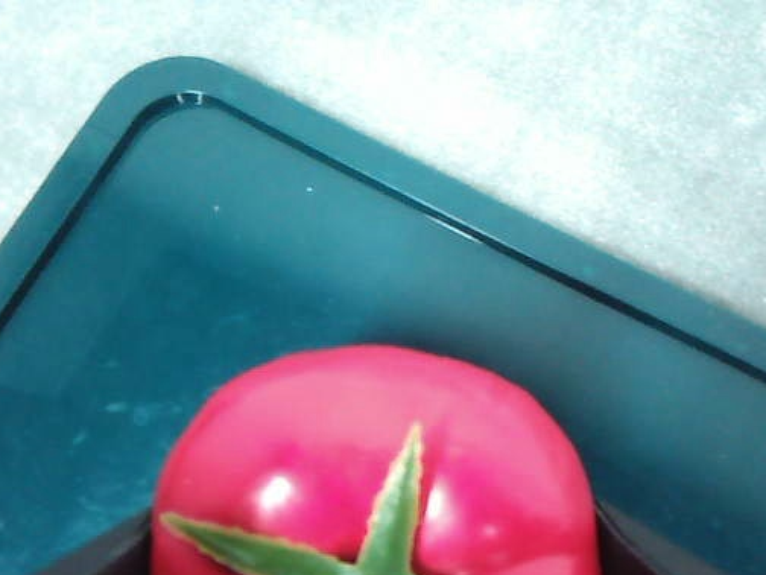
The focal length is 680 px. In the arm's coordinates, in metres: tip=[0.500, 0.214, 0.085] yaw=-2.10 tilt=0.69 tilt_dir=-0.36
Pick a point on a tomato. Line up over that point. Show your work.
Tomato: pixel (373, 533)
Where the gripper would land: (382, 527)
Offset right in the picture: about 0.002 m
Offset up in the picture: about -0.003 m
Picture right, in the arm's axes = (cos(yaw), sin(yaw)) = (cos(-2.10), sin(-2.10)) = (-0.505, -0.863)
Picture up, in the arm's axes = (-sin(yaw), cos(yaw)) = (0.863, -0.505)
Move = offset right * picture right + offset up * picture up = 0.002 * (-0.505, -0.863) + (-0.003) * (0.863, -0.505) = (-0.004, 0.000) m
New position = tip + move = (0.500, 0.214) + (-0.004, 0.000) = (0.496, 0.214) m
Distance to move = sqrt((-0.004)^2 + 0.000^2) = 0.004 m
Lined up before moving (within 0.02 m)? 0.004 < 0.02, so yes
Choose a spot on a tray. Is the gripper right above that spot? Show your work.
Tray: pixel (108, 304)
Where the gripper would land: (382, 527)
Offset right in the picture: about -0.076 m
Offset up in the picture: about 0.058 m
Picture right, in the arm's axes = (cos(yaw), sin(yaw)) = (cos(-2.10), sin(-2.10)) = (-0.505, -0.863)
Picture up, in the arm's axes = (-sin(yaw), cos(yaw)) = (0.863, -0.505)
Move = offset right * picture right + offset up * picture up = -0.076 * (-0.505, -0.863) + 0.058 * (0.863, -0.505) = (0.088, 0.036) m
New position = tip + move = (0.500, 0.214) + (0.088, 0.036) = (0.588, 0.250) m
Distance to move = sqrt(0.088^2 + 0.036^2) = 0.095 m
Lined up (within 0.02 m)? 0.095 >= 0.02, so no
